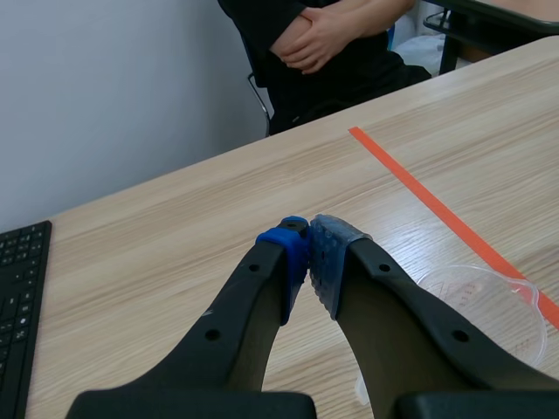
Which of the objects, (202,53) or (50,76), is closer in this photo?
(50,76)

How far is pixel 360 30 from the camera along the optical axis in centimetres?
83.5

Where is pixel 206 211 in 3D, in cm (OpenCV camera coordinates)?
(-11.3, -0.7, 51.3)

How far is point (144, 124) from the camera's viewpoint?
81.3 cm

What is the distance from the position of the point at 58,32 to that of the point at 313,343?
0.677m

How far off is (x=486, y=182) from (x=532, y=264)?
0.444 feet

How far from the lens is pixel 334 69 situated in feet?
2.914

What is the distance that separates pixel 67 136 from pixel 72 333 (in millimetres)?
419

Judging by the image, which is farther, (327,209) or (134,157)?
(134,157)

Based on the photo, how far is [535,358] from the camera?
303 millimetres

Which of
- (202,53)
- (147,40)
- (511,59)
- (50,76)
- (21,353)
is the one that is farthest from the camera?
(202,53)

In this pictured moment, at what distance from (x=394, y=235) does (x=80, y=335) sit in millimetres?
396

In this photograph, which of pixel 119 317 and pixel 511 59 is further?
pixel 511 59

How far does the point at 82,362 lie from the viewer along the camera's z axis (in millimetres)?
375

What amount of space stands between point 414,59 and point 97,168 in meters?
1.918

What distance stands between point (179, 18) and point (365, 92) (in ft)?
1.644

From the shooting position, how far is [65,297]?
0.442 meters

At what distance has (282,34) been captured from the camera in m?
0.817

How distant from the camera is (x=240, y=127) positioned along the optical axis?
113.2cm

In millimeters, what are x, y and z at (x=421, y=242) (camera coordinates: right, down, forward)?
(169, 31, 415)

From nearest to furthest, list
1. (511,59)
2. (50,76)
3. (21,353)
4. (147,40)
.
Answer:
(21,353)
(50,76)
(511,59)
(147,40)

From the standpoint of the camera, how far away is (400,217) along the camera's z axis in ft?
1.464

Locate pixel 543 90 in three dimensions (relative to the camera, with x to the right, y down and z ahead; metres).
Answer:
(0.456, -0.220, 0.592)
